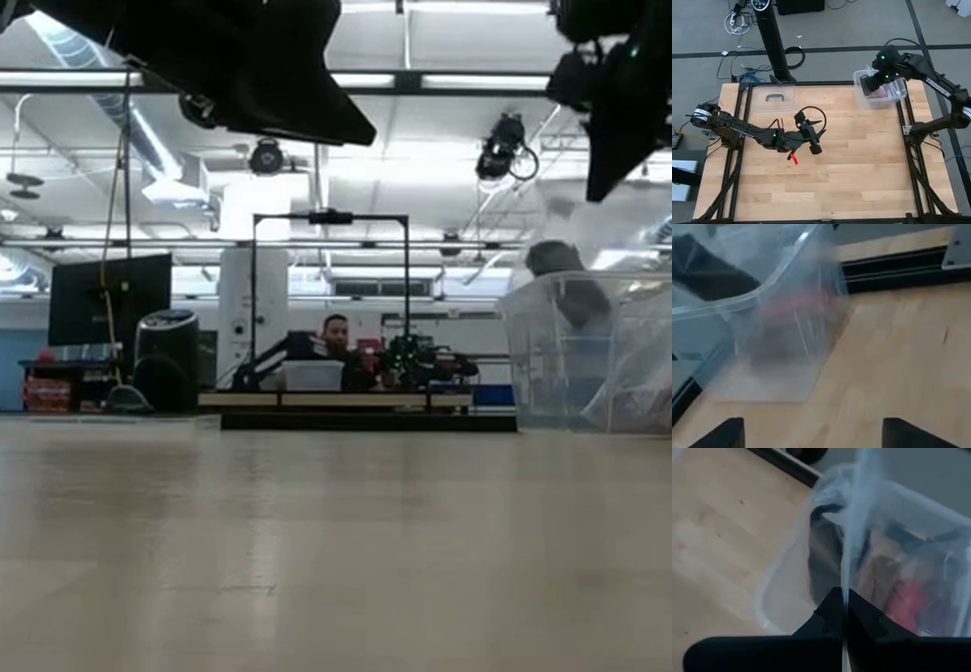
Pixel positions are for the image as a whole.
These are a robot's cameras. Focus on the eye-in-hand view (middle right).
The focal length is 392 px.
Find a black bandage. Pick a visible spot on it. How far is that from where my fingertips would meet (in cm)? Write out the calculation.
Where the fingertips would meet: at (814, 437), depth: about 11.0 cm
Black bandage: at (706, 270), depth: about 38.6 cm
Forward = object depth - fingertip depth = 38.6 - 11.0 = 27.6 cm
Right of the fingertips: about -8.1 cm
Down from the fingertips: about -11.7 cm
Distance = sqrt(forward^2 + right^2 + down^2) = sqrt(27.6^2 + (-8.1)^2 + (-11.7)^2) = 31.1 cm
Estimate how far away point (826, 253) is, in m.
0.485
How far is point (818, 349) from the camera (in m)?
0.464
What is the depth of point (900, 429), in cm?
9.6
